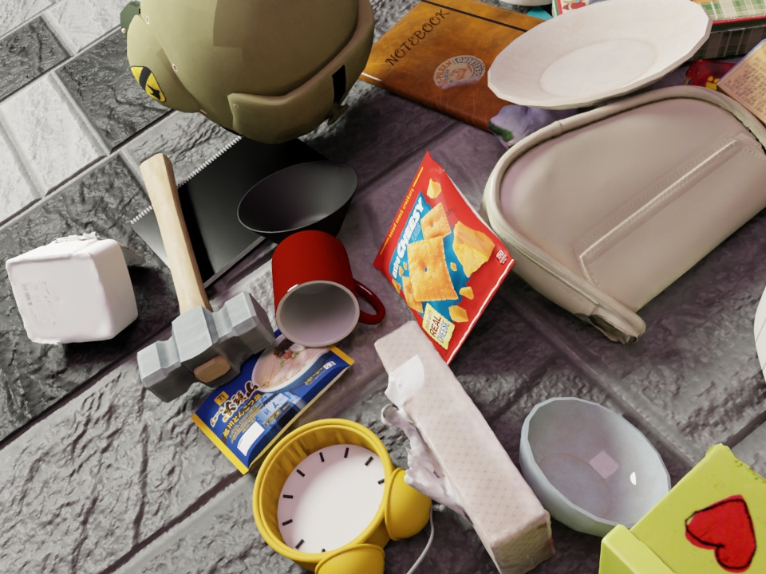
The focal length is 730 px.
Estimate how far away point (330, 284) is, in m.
0.629
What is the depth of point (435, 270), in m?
0.612
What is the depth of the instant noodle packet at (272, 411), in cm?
65.1
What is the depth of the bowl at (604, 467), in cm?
51.1
